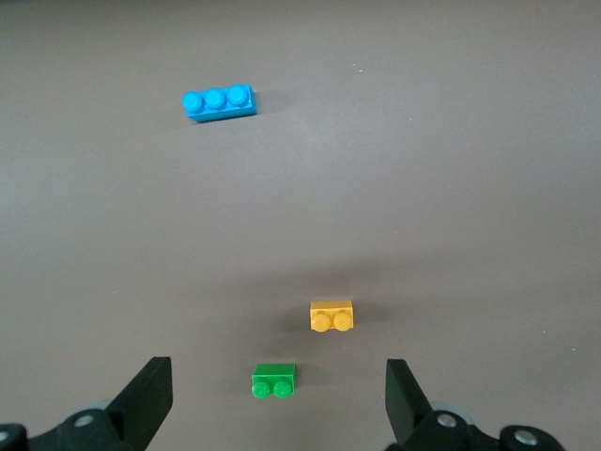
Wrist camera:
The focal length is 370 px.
### If a divider is placed between the blue brick @ column 213, row 103 and the yellow block @ column 329, row 314, on which side of it in the image does the blue brick @ column 213, row 103 end up, left or right?
a. right b. left
b

### To widen the gap between the blue brick @ column 213, row 103 and the yellow block @ column 329, row 314 by moving only the blue brick @ column 213, row 103, should it be shoved right or left in the image?
a. left b. right
a

